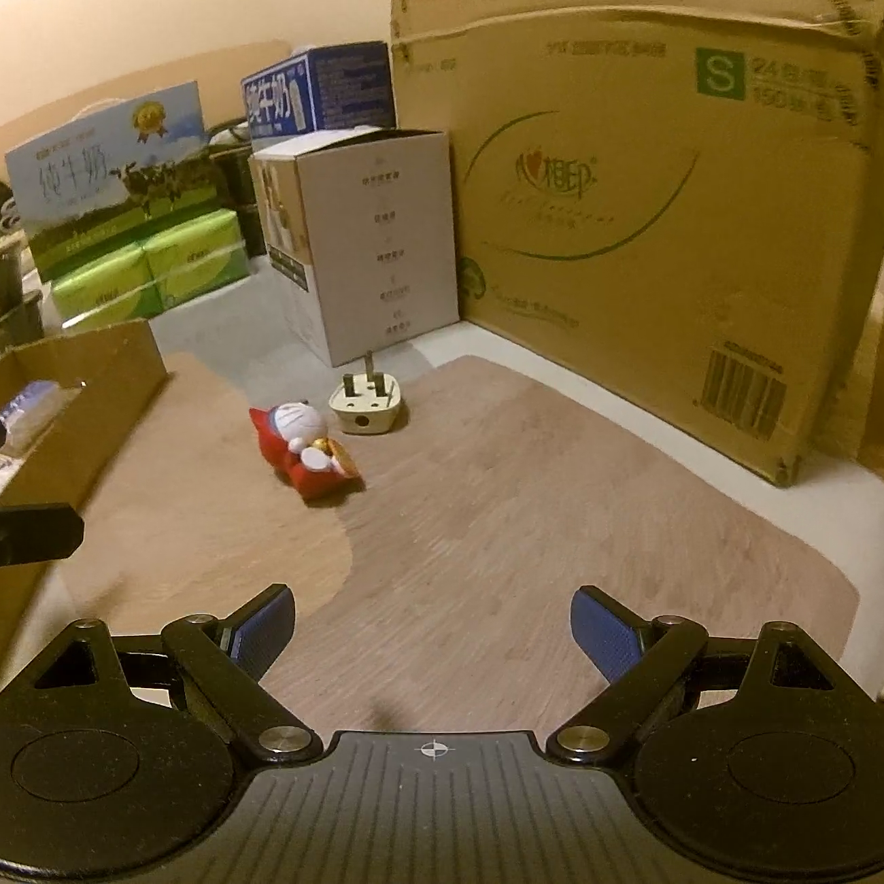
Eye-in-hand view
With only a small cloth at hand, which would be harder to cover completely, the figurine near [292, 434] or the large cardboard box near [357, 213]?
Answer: the large cardboard box
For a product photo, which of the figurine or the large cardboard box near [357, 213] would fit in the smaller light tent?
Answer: the figurine
